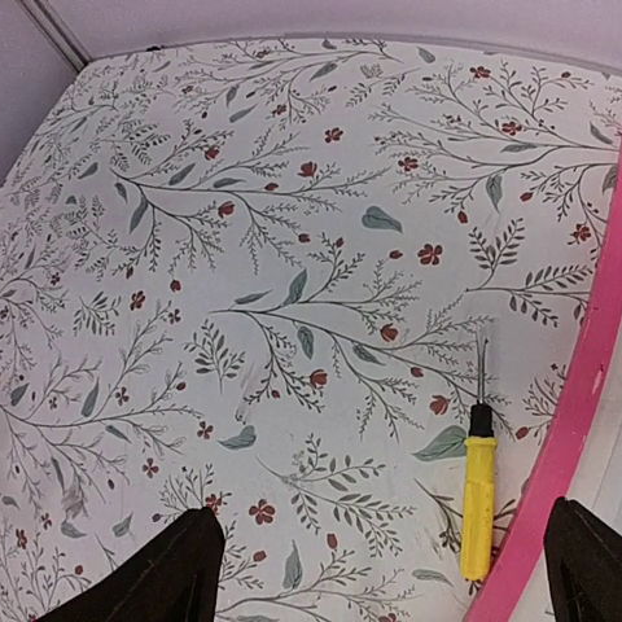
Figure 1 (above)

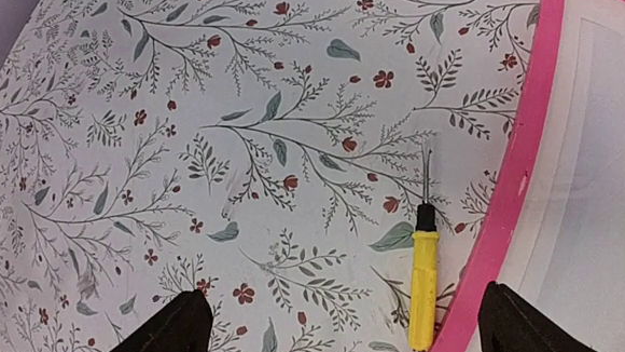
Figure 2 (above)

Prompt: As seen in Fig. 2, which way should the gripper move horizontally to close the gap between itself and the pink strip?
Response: right

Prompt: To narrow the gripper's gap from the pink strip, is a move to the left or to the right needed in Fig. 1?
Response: right

